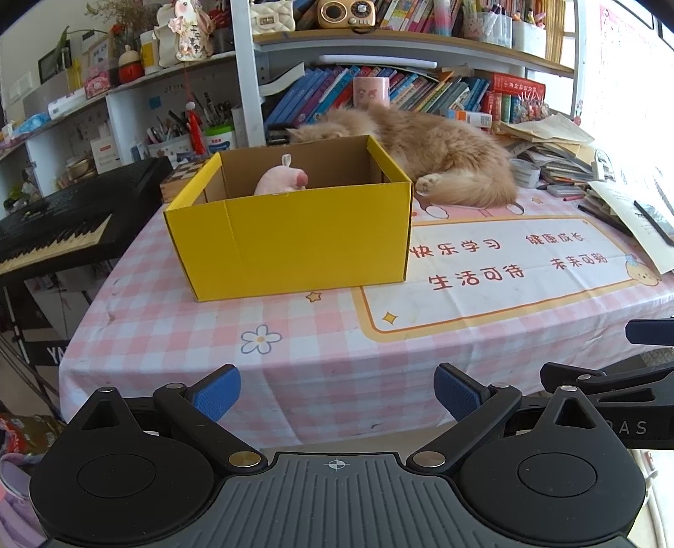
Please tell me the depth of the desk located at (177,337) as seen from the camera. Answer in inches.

11.5

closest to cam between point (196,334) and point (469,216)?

point (196,334)

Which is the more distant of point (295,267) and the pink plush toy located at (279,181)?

pink plush toy located at (279,181)

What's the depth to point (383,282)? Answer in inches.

13.4

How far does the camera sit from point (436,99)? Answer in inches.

27.8

